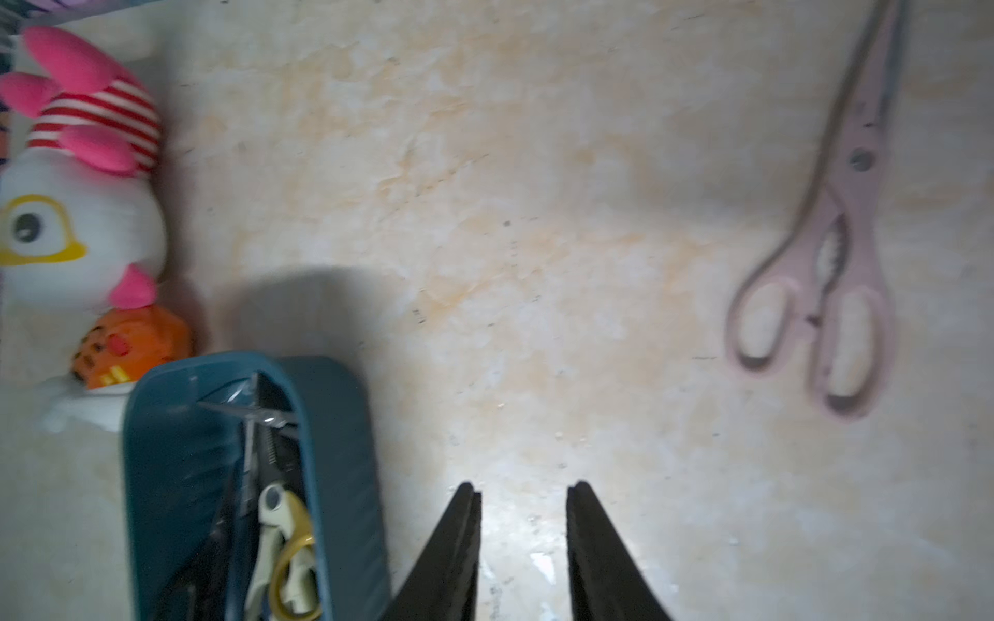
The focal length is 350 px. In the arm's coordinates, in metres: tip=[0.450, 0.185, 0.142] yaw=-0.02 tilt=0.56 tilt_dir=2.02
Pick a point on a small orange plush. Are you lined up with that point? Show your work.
Small orange plush: pixel (136, 339)
Where the gripper would land: (561, 399)
Offset right in the picture ≈ -0.312 m
Offset up in the picture ≈ 0.030 m
Picture right, in the arm's axes = (cos(yaw), sin(yaw)) = (cos(-0.02), sin(-0.02)) = (1.000, -0.020)
Picture up, in the arm's axes = (-sin(yaw), cos(yaw)) = (0.020, 1.000)
Move = offset right · picture right + offset up · picture up = -0.312 · (1.000, -0.020) + 0.030 · (0.020, 1.000) = (-0.311, 0.036) m
Target = tip + move = (0.450, 0.185) + (-0.311, 0.036) = (0.139, 0.221) m
Distance to move = √((-0.311)² + 0.036²) = 0.313 m
Lined up (within 0.02 m)? 0.313 ≥ 0.02, so no
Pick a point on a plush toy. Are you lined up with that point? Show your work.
Plush toy: pixel (105, 216)
Where the gripper would land: (561, 399)
Offset right in the picture ≈ -0.326 m
Offset up in the picture ≈ 0.114 m
Picture right, in the arm's axes = (cos(yaw), sin(yaw)) = (cos(-0.02), sin(-0.02)) = (1.000, -0.020)
Picture up, in the arm's axes = (-sin(yaw), cos(yaw)) = (0.020, 1.000)
Move = offset right · picture right + offset up · picture up = -0.326 · (1.000, -0.020) + 0.114 · (0.020, 1.000) = (-0.324, 0.121) m
Target = tip + move = (0.450, 0.185) + (-0.324, 0.121) = (0.126, 0.306) m
Distance to move = √((-0.324)² + 0.121²) = 0.346 m
Lined up (within 0.02 m)? 0.346 ≥ 0.02, so no
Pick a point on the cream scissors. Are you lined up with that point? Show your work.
Cream scissors: pixel (854, 156)
Where the gripper would land: (561, 399)
Offset right in the picture ≈ 0.152 m
Offset up in the picture ≈ 0.129 m
Picture right, in the arm's axes = (cos(yaw), sin(yaw)) = (cos(-0.02), sin(-0.02)) = (1.000, -0.020)
Picture up, in the arm's axes = (-sin(yaw), cos(yaw)) = (0.020, 1.000)
Move = offset right · picture right + offset up · picture up = 0.152 · (1.000, -0.020) + 0.129 · (0.020, 1.000) = (0.155, 0.126) m
Target = tip + move = (0.450, 0.185) + (0.155, 0.126) = (0.605, 0.311) m
Distance to move = √(0.155² + 0.126²) = 0.200 m
Lined up (within 0.02 m)? 0.200 ≥ 0.02, so no
